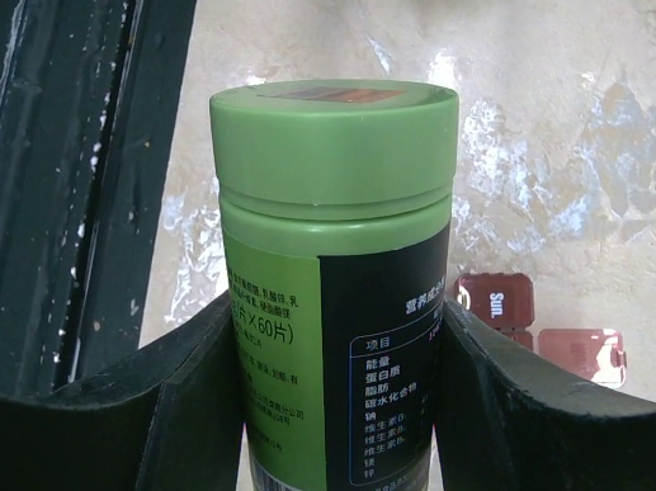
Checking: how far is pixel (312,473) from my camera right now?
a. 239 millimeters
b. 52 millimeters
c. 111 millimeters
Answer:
c
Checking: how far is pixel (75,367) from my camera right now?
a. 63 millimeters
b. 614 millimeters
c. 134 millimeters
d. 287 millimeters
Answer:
d
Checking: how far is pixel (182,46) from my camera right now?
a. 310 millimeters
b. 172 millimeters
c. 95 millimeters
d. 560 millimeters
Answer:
a
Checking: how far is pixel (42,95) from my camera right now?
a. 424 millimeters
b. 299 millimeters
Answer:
b
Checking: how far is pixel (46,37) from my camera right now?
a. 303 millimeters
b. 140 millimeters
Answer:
a
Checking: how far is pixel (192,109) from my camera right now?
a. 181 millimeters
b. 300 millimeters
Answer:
b
